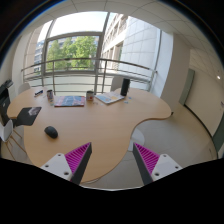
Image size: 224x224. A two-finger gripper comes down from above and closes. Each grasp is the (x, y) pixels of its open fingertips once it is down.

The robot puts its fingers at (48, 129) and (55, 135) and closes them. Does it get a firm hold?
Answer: No

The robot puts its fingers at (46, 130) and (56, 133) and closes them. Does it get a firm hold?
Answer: No

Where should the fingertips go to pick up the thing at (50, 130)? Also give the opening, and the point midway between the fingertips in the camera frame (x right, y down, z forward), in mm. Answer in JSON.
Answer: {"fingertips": [[45, 134], [57, 130]], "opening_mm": 89, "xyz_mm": [-355, 123, 410]}

